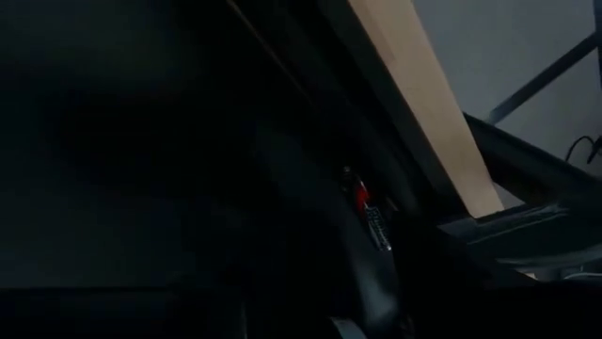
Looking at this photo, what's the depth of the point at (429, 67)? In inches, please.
4.0 in.
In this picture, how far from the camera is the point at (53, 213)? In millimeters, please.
98 mm.
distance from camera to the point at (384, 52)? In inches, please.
3.5 in.
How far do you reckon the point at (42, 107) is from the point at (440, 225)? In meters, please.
0.136 m.
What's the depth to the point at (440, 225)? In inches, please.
4.7 in.
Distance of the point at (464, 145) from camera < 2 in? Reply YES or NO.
NO.
